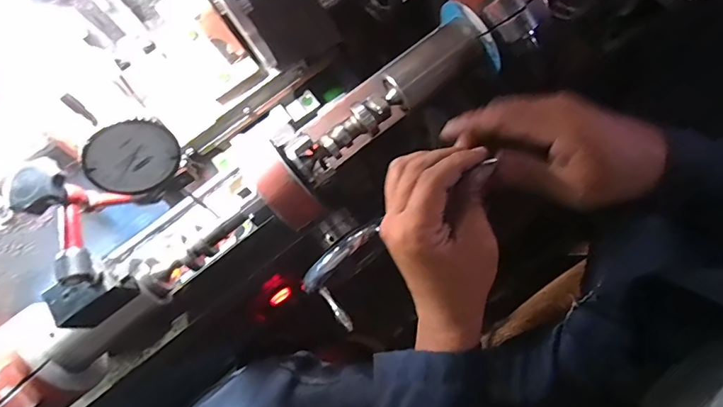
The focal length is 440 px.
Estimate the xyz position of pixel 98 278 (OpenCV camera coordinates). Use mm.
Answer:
(-182, 51, 326)

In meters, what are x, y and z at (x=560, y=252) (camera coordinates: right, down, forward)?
(0.314, 0.075, 0.668)

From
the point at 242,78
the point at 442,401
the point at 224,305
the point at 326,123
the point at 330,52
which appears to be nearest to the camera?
the point at 442,401

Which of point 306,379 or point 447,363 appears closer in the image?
point 447,363

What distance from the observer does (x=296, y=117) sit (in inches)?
22.10

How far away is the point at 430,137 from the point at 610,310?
0.541 meters

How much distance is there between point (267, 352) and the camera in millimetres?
826

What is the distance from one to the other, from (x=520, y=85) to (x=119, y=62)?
693 mm

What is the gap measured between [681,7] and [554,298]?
18.76 inches

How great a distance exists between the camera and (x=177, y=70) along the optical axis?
0.529 metres

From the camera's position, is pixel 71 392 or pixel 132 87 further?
pixel 132 87

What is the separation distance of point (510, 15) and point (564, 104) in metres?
0.088

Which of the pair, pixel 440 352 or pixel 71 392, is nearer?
pixel 440 352

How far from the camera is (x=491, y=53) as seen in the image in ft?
1.207

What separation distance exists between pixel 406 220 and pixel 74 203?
0.237 m

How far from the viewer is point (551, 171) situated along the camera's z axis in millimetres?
303

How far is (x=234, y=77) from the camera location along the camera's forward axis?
495mm

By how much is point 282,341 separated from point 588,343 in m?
0.558

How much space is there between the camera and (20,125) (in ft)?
1.231

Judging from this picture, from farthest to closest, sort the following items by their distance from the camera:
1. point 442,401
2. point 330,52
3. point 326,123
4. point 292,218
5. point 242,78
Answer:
point 330,52, point 242,78, point 326,123, point 292,218, point 442,401

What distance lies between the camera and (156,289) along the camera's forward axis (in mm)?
372

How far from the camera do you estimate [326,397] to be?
1.362ft

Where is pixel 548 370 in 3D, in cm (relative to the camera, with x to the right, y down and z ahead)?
(19.1, 16.8, 44.1)
